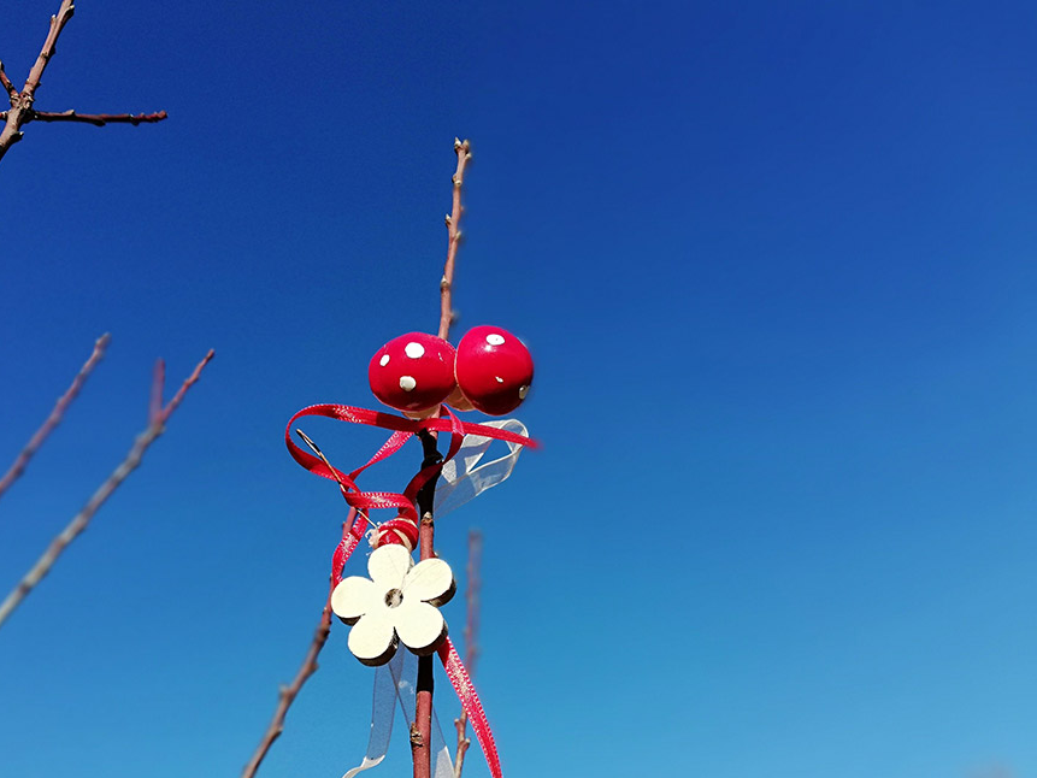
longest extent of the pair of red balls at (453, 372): 4 centimeters
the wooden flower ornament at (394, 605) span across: 3 centimeters
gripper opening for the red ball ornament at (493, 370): 2 centimeters
